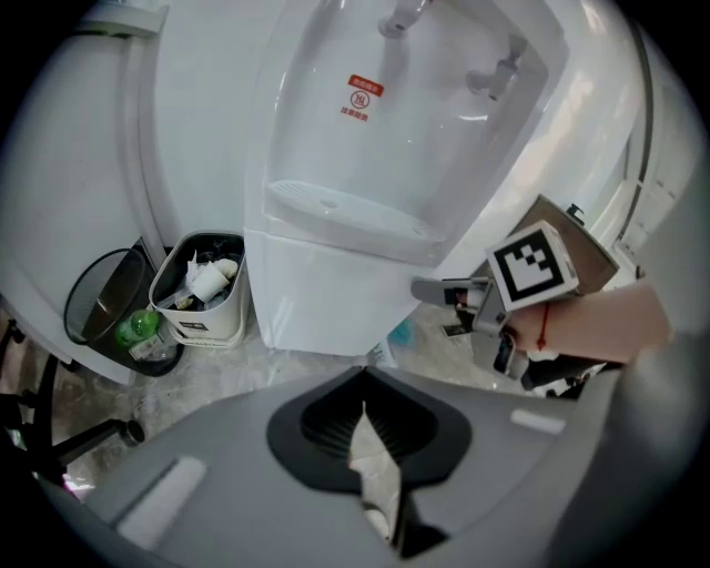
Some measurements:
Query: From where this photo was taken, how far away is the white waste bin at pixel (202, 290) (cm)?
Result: ~28cm
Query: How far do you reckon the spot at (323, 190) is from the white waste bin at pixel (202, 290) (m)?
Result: ~0.34m
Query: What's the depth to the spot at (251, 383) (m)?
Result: ~0.36m
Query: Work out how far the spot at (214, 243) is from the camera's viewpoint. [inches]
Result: ~15in
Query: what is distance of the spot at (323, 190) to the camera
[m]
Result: ~0.17m
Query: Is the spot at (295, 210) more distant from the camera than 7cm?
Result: Yes
